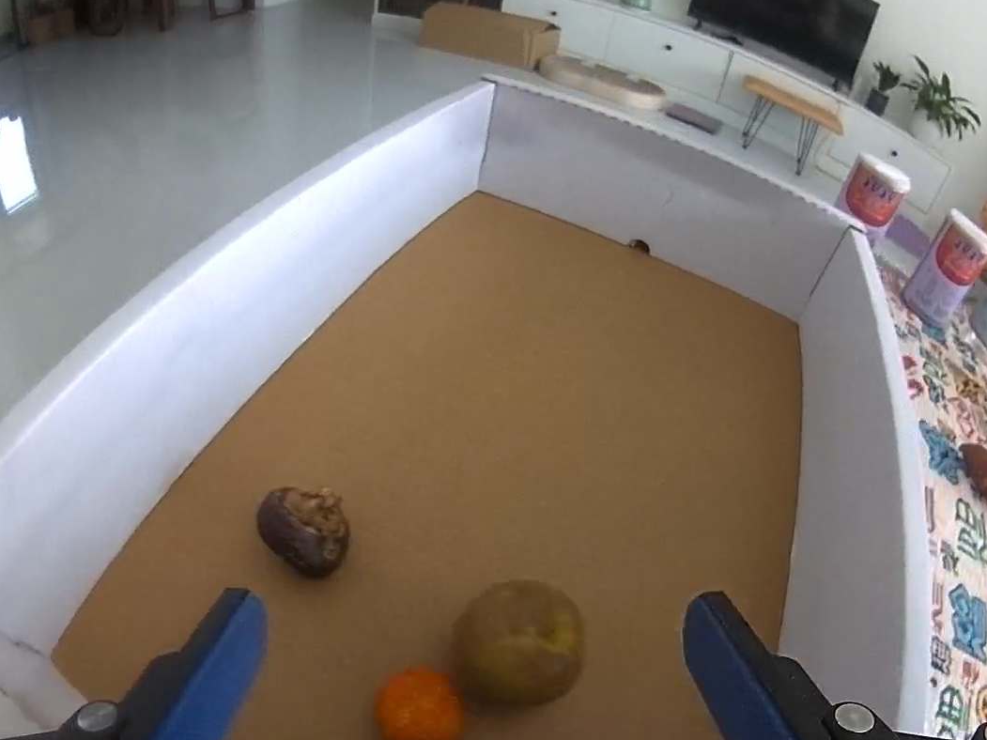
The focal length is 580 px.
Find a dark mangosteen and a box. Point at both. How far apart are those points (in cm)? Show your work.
Dark mangosteen: at (303, 531), depth ≈ 21.9 cm
Box: at (254, 256), depth ≈ 23.5 cm
Difference in the image plane ≈ 12.0 cm
Depth difference = 23.5 - 21.9 = 1.6 cm
Distance = sqrt(difference in the image plane^2 + depth difference^2) = sqrt(12.0^2 + 1.6^2) = 12.1 cm
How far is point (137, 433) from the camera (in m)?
0.21
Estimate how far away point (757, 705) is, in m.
0.07
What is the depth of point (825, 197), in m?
2.00
